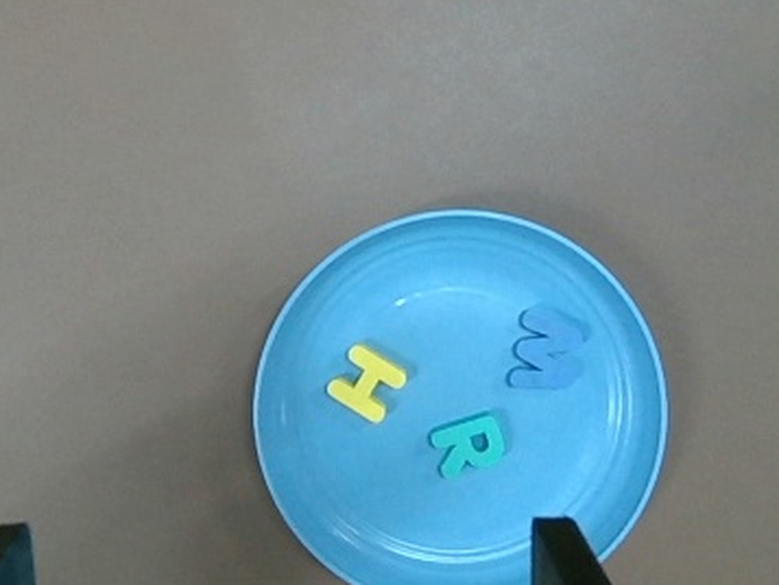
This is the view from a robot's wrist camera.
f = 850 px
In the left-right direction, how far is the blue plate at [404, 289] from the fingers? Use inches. Measured left/right from the fingertips, the blue plate at [404, 289] sits 1.8 inches to the right.
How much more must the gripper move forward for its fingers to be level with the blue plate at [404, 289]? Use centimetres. The along-axis distance from the fingertips to the blue plate at [404, 289] works out to 26.2 centimetres.
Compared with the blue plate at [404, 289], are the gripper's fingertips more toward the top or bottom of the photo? The gripper's fingertips are closer to the bottom edge than the blue plate at [404, 289].
